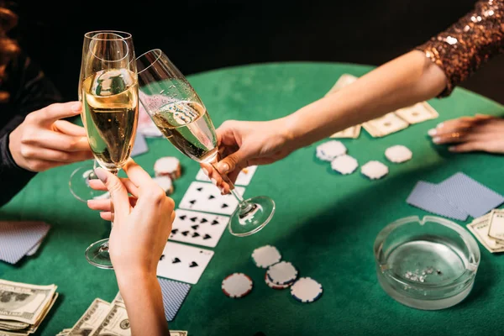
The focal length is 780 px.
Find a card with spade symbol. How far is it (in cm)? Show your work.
Pixel: (209, 199)
Edges: (183, 196), (237, 202)
Apparent span = √((237 − 183)² + (202 − 196)²) = 54 px
True span ≈ 7.8 cm
Distance = focal length × true span / apparent span = 780 × 7.8 / 54 = 112.7 cm
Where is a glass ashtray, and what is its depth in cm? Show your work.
Pixel: (426, 262)
Edges: (374, 249), (475, 273)
Apparent span = √((475 − 374)² + (273 − 249)²) = 104 px
True span ≈ 13.0 cm
Distance = focal length × true span / apparent span = 780 × 13.0 / 104 = 97.5 cm
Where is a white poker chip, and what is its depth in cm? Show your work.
Pixel: (265, 256)
Edges: (252, 258), (280, 254)
Apparent span = √((280 − 252)² + (258 − 254)²) = 28 px
True span ≈ 3.6 cm
Distance = focal length × true span / apparent span = 780 × 3.6 / 28 = 100.3 cm
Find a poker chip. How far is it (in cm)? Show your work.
Pixel: (306, 290)
Edges: (291, 290), (322, 290)
Apparent span = 322 − 291 = 31 px
True span ≈ 3.8 cm
Distance = focal length × true span / apparent span = 780 × 3.8 / 31 = 95.6 cm
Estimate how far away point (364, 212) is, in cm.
105.9
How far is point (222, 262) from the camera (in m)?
1.013
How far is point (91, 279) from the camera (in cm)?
100.9
